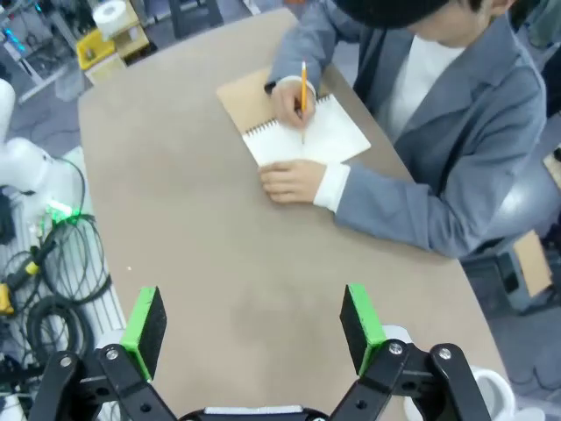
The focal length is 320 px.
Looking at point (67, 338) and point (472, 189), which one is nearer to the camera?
point (472, 189)

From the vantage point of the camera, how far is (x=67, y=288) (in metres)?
0.662

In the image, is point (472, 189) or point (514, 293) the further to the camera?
point (514, 293)

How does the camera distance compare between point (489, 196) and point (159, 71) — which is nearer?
point (489, 196)

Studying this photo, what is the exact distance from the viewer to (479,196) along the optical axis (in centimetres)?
44.2

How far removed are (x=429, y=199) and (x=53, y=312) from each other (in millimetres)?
876

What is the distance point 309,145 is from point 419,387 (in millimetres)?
540

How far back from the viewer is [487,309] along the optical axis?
1.107m

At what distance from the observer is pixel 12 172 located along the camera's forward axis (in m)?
0.492

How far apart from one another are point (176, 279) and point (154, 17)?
2.224 metres

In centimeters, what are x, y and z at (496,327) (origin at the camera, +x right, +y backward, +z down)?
(108.0, -127.2, 54.9)

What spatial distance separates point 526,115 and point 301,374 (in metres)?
0.536

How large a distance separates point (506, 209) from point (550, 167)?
591 mm

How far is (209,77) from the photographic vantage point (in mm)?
652

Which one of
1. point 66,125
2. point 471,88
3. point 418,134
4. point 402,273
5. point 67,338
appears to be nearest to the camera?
point 471,88

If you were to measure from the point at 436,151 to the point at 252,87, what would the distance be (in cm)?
39.7

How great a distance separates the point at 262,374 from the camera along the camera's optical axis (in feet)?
1.566

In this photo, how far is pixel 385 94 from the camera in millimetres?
618

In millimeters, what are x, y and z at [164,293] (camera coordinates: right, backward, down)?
(-204, -520, 131)

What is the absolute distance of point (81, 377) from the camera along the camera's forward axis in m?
0.079

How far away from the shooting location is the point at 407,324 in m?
0.494

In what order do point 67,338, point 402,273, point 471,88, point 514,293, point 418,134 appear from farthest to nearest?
point 514,293 > point 67,338 > point 418,134 > point 402,273 > point 471,88

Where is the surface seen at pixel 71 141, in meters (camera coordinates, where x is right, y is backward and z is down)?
(-1.305, -1.640, -0.475)
